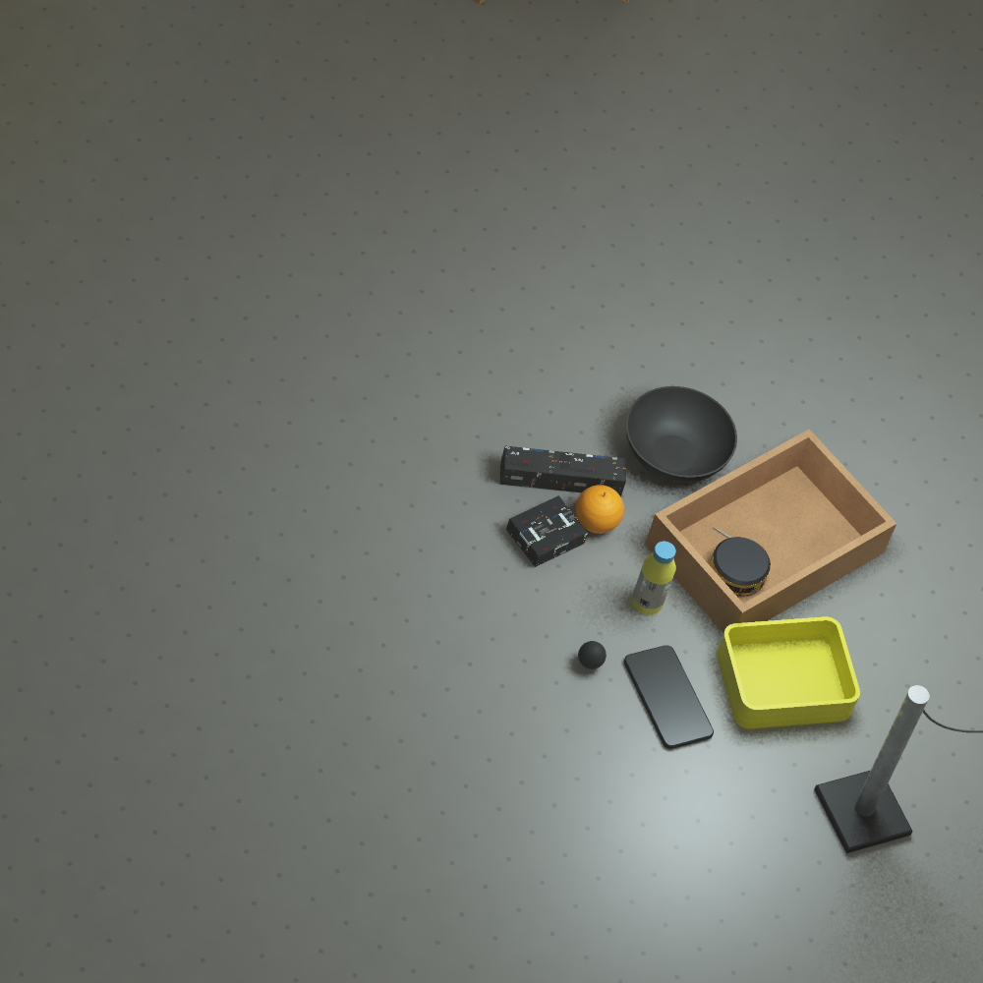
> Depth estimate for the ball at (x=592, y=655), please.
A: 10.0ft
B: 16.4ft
B
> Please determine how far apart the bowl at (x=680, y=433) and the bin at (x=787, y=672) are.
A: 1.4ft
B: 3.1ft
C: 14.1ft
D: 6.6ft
A
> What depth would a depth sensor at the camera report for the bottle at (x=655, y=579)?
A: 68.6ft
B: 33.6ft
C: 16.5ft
C
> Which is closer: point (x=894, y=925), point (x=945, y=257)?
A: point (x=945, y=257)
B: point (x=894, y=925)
B
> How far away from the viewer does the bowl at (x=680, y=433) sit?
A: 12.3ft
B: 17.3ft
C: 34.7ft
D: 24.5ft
B
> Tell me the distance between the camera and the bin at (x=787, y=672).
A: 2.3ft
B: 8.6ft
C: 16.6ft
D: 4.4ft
C
